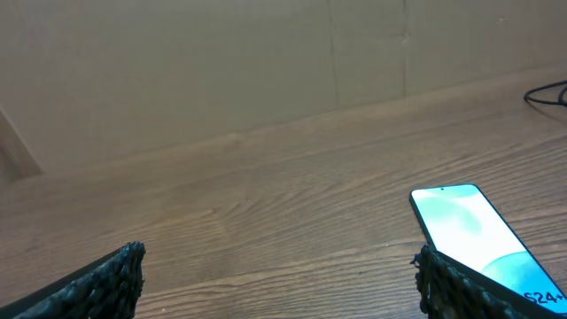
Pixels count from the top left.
my fingertips and the phone: how far apart?
(a) 709 millimeters
(b) 260 millimeters
(c) 430 millimeters
(b) 260 millimeters

